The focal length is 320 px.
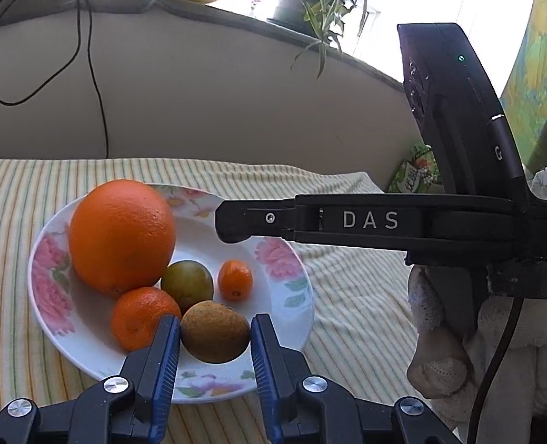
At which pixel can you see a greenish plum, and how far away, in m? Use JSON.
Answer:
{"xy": [186, 279], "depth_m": 0.177}

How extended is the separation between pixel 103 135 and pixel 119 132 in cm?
2.7

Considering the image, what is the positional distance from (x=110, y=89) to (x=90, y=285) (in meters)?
0.39

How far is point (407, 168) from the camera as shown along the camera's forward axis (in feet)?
2.78

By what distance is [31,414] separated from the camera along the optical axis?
0.162 ft

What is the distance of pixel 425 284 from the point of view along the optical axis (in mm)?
125

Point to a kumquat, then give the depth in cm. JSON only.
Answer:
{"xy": [235, 280], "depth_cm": 20.6}

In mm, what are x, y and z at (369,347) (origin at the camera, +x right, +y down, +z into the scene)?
(77, 94, 228)

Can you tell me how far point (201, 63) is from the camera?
0.47 m

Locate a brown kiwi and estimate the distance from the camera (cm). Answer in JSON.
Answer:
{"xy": [215, 331], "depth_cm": 11.4}

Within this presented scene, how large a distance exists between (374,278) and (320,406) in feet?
0.84

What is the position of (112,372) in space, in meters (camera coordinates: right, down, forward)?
(-0.069, 0.067, 0.118)

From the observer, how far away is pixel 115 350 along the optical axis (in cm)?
13.8

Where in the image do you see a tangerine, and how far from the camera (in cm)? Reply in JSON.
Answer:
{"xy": [143, 317], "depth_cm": 14.1}

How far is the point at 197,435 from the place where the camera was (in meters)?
0.13

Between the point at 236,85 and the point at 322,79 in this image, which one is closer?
the point at 236,85

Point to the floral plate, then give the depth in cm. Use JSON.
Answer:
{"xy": [48, 291], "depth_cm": 13.7}

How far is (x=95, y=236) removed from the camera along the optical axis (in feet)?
0.48

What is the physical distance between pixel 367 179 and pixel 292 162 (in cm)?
22.3

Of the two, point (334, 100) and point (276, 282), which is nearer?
point (276, 282)

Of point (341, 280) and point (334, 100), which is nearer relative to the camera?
point (341, 280)

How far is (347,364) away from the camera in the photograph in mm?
208
